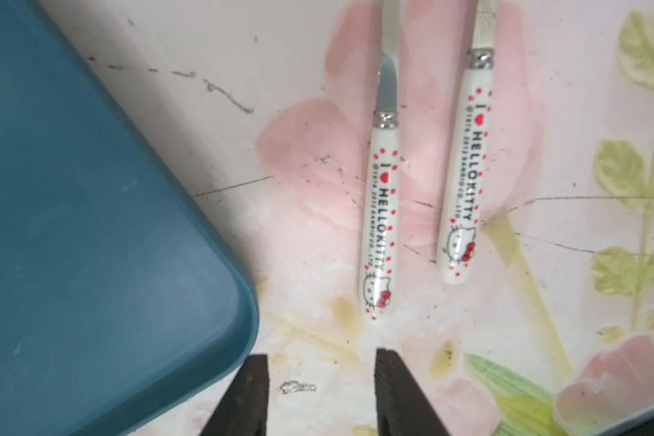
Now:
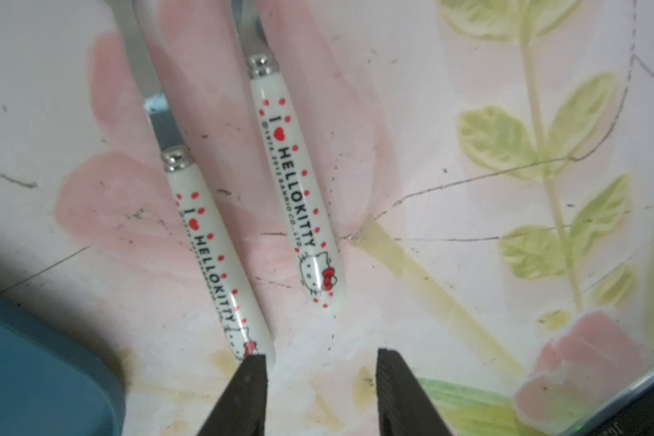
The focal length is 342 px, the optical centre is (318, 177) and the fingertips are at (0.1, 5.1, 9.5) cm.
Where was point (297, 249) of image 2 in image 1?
[453, 220]
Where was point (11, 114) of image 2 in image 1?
[257, 47]
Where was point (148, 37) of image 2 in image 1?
[395, 13]
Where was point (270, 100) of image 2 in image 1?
[483, 90]
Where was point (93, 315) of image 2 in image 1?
[250, 239]
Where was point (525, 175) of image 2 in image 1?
[631, 204]
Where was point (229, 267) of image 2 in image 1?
[395, 221]
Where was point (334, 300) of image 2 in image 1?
[466, 271]
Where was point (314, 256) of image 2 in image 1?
[466, 229]
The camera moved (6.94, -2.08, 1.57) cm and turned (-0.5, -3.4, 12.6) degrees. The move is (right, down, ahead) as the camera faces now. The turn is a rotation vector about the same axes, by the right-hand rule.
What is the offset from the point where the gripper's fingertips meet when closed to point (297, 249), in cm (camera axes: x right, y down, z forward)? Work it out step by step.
Same point in image 1: (453, 220)
Lens distortion: small
Corrected for the turn = (453, 220) rotated by (0.5, 3.4, -12.6) degrees = (483, 185)
Disparity in x = 483 - 297 = 186 px
Pixels from centre = 483 - 318 = 165 px
Depth = (focal length · move right - pixels from centre · move ahead) / disparity = (342 · 6.94 - 165 · 1.57) / 186 = (2373.48 - 259.05) / 186 = 2114.43 / 186 = 11.4 cm
Right of the camera ≈ -0.7 cm
Down from the camera ≈ 2.2 cm
Offset = (right, down, depth) - fingertips = (-0.7, 2.2, 11.4) - (0.1, 5.1, 9.5) = (-0.8, -2.9, 1.9) cm
Would closing now pinch that exact spot? no
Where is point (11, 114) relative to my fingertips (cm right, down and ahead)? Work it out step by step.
Same point in image 1: (257, 47)
Lens distortion: small
Corrected for the turn = (257, 47) rotated by (0.5, 3.4, -12.6) degrees = (251, 59)
Disparity in x = 251 - 11 = 240 px
Pixels from centre = 251 - 318 = -67 px
Depth = (focal length · move right - pixels from centre · move ahead) / disparity = (342 · 6.94 - (-67) · 1.57) / 240 = (2373.48 - (-105.19)) / 240 = 2478.67 / 240 = 10.3 cm
Right of the camera = (x - centre x) · depth / focal length = (11 - 318) · 10.3 / 342 = -9.2 cm
Down from the camera = (y - centre y) · depth / focal length = (114 - 177) · 10.3 / 342 = -1.9 cm
Offset = (right, down, depth) - fingertips = (-9.2, -1.9, 10.3) - (0.1, 5.1, 9.5) = (-9.3, -7.0, 0.8) cm
Would closing now pinch that exact spot? no
